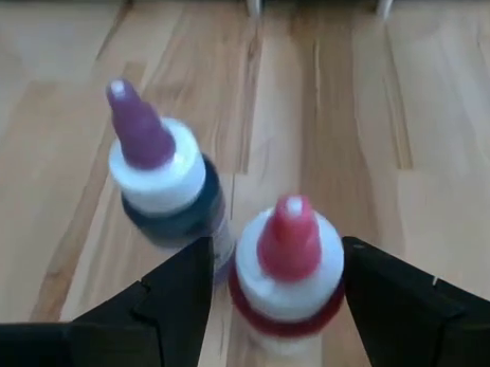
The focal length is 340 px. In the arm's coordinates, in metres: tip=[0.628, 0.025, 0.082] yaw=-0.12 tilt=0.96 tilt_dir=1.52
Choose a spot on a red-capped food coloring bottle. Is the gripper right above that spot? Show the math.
Red-capped food coloring bottle: pixel (287, 264)
Spot straight below the gripper: (280, 311)
Gap right in the image ≈ 0.002 m
Gap up in the image ≈ -0.014 m (measured in the arm's xy plane; from this camera angle, the point appears above the landing spot)
Image right, in the arm's axes = (cos(yaw), sin(yaw)) = (cos(-0.12), sin(-0.12)) = (0.993, -0.120)
Image up, in the arm's axes = (-sin(yaw), cos(yaw)) = (0.120, 0.993)
Move = gap right * image right + gap up * image up = 0.002 * (0.993, -0.120) + (-0.014) * (0.120, 0.993) = (0.000, -0.014) m
New position = tip + move = (0.628, 0.025) + (0.000, -0.014) = (0.628, 0.011) m
Distance to move = sqrt(0.000^2 + (-0.014)^2) = 0.014 m
Lined up (within 0.02 m)? 0.014 < 0.02, so yes
